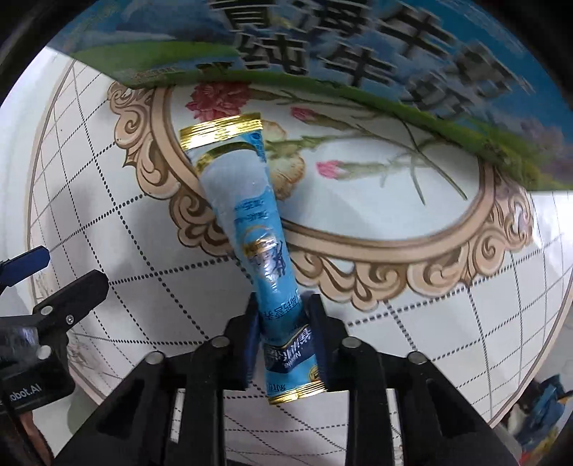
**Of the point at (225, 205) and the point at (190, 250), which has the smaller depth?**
the point at (225, 205)

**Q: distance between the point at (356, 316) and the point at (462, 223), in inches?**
3.9 in

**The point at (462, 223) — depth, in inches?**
4.5 in

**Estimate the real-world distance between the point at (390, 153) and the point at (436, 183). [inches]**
1.5 in

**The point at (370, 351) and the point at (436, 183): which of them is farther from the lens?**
the point at (436, 183)

